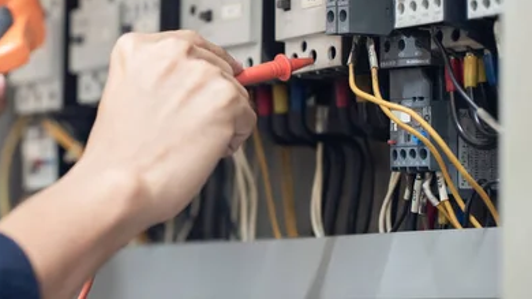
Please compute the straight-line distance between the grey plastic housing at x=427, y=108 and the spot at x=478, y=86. The grey plastic housing at x=427, y=108 and the spot at x=478, y=86 are 4 cm apart.
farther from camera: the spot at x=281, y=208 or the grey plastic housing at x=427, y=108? Depth comparison of the spot at x=281, y=208 and the grey plastic housing at x=427, y=108: the farther is the spot at x=281, y=208.
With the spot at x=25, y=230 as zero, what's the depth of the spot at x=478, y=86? Relative to the spot at x=25, y=230, the spot at x=478, y=86 is further back by 21 cm.
